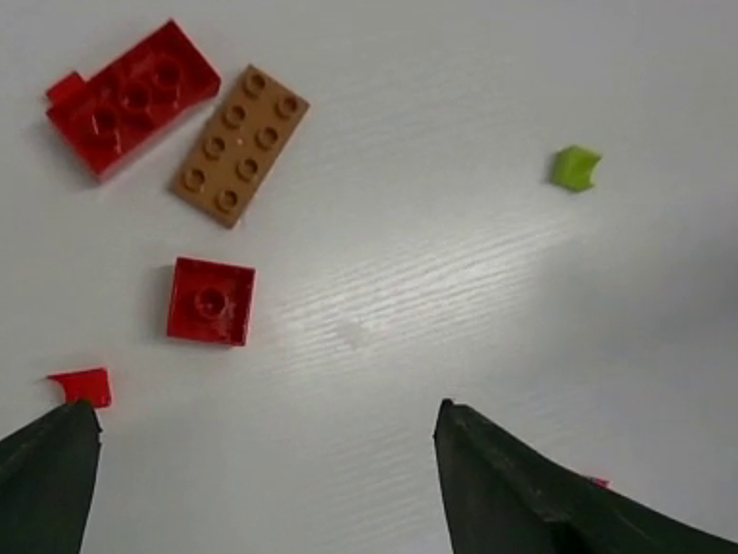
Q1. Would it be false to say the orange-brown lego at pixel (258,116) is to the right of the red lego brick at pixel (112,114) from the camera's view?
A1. No

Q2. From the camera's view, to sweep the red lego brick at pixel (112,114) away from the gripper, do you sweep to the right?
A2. No

